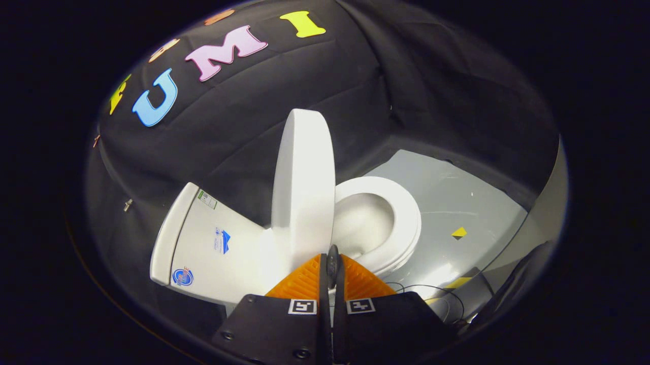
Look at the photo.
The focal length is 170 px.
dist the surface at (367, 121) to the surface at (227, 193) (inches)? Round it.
38 in.
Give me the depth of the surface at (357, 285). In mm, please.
88 mm.
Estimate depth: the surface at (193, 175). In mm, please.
659 mm.
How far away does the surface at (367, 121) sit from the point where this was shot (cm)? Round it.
92 cm.
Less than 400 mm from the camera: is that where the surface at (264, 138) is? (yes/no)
No.
